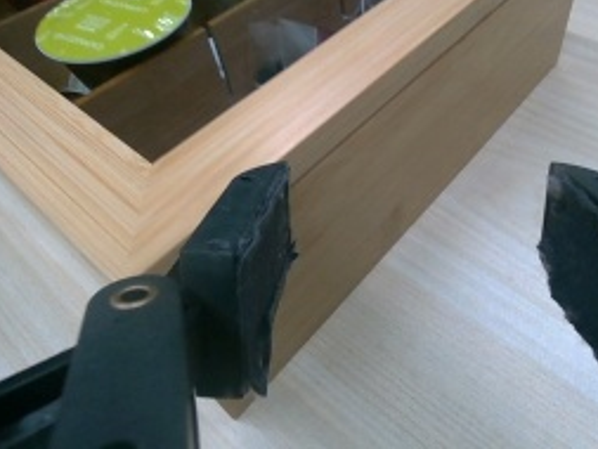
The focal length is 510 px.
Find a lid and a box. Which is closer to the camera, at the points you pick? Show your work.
Lid: at (114, 20), depth ≈ 17.6 cm
Box: at (381, 112), depth ≈ 15.1 cm
Depths: 15.1 < 17.6
Closer to the camera: box
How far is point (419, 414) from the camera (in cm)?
16.3
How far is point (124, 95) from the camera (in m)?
0.169
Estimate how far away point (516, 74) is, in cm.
23.1
